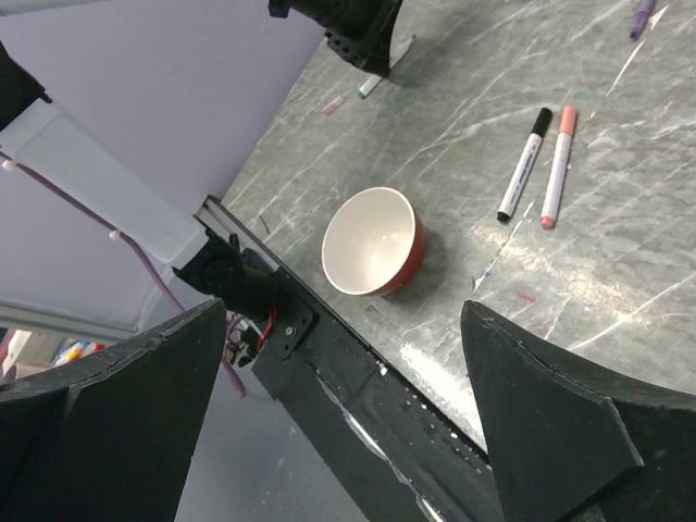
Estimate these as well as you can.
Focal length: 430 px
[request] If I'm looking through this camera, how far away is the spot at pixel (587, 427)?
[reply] I'd say 3 inches.
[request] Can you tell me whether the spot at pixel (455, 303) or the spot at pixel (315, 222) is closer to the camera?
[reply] The spot at pixel (455, 303) is closer to the camera.
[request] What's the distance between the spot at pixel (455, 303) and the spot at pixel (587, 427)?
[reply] 14 inches or so.
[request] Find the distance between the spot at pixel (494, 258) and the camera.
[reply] About 16 inches.
